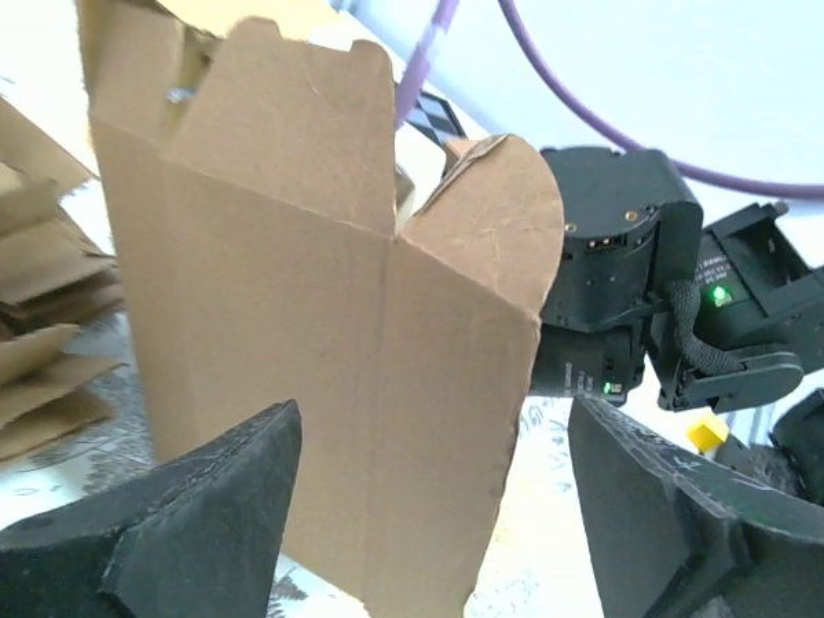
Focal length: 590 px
<question>I'm aiming for the box near x=312, y=275: left or right from here?</question>
<answer>left</answer>
<question>How far forward, along the gripper's axis, is the box near x=312, y=275 from the tips of the jaws, in cm? Leave out the unit.</question>
<answer>4.7</answer>
